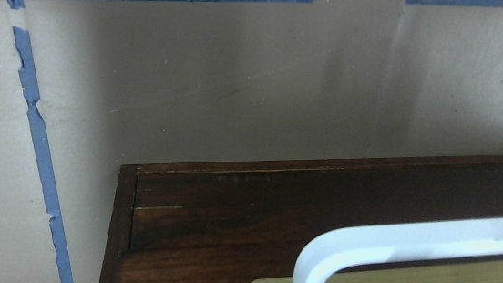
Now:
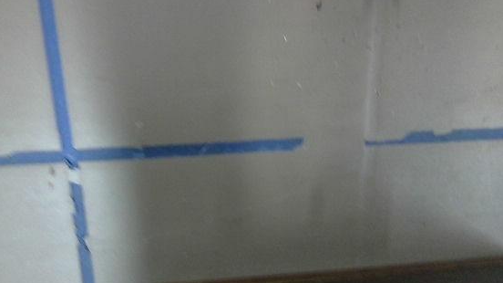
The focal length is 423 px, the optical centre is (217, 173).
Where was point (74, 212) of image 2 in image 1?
[20, 68]
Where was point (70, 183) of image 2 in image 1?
[13, 28]
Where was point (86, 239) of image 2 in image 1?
[38, 105]
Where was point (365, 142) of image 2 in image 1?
out of view
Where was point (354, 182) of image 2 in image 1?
[383, 52]
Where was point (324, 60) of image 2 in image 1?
out of view
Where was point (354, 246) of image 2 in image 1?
[369, 133]
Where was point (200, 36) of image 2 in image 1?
out of view
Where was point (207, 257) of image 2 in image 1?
[191, 137]
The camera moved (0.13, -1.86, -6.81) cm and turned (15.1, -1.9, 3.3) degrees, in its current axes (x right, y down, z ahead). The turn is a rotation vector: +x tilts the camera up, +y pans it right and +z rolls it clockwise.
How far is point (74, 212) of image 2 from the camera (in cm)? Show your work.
Same point in image 1: (20, 68)
Lens distortion: small
Without the rotation = (20, 68) rotated by (-15.1, 1.9, -3.3) degrees = (39, 193)
Disparity in x = 39 − 74 = -35 px
Pixels from centre = 39 − 217 = -178 px
Depth = (focal length × move right − pixels from centre × move ahead) / disparity = (423 × 0.13 − (-178) × (-6.81)) / (-35) = (54.99 − 1212.18) / (-35) = -1157.19 / (-35) = 33.1 cm
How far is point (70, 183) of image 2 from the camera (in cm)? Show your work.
Same point in image 1: (13, 28)
Lens distortion: small
Without the rotation = (13, 28) rotated by (-15.1, 1.9, -3.3) degrees = (35, 157)
Disparity in x = 35 − 70 = -35 px
Pixels from centre = 35 − 217 = -182 px
Depth = (focal length × move right − pixels from centre × move ahead) / disparity = (423 × 0.13 − (-182) × (-6.81)) / (-35) = (54.99 − 1239.42) / (-35) = -1184.43 / (-35) = 33.8 cm
